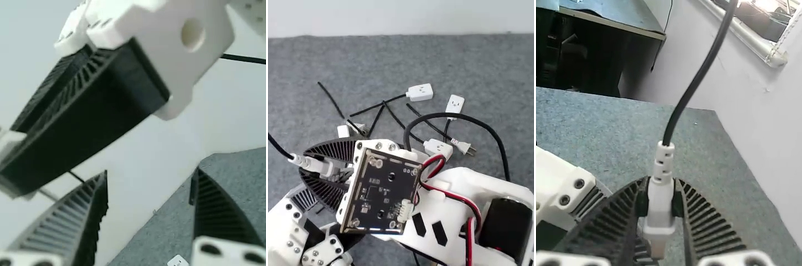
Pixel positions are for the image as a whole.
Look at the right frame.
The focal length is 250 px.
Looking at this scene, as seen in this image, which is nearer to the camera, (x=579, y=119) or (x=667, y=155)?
(x=667, y=155)

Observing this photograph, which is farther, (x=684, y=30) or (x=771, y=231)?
(x=684, y=30)

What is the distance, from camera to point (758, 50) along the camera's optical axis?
66.3 cm

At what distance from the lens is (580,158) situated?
50.8 cm

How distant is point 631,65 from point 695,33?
2.549 ft

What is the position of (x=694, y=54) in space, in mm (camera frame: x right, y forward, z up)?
(105, 1011, 318)

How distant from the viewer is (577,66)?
1512 mm

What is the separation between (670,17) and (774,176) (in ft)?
3.18

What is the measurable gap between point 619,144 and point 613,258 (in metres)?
0.51

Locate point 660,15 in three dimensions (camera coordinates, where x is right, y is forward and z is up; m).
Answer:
(-0.046, 1.353, 0.633)

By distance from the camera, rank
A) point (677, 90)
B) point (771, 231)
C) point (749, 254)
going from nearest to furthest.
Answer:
point (749, 254), point (771, 231), point (677, 90)

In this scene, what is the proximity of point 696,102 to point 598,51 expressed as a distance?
30.38 inches

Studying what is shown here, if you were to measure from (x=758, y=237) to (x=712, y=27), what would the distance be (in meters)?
0.73

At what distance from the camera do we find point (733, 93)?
78.4cm

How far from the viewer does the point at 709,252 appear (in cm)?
8.1

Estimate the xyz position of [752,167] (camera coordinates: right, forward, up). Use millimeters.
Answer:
(230, 682, -96)

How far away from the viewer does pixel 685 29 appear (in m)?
1.09

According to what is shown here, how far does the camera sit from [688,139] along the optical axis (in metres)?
0.68

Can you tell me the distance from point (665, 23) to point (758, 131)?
87.0 cm

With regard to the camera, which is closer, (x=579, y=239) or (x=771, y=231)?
(x=579, y=239)

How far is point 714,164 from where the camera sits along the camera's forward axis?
2.114 ft

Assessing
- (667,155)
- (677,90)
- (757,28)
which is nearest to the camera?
(667,155)

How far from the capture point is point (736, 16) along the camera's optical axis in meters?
0.80
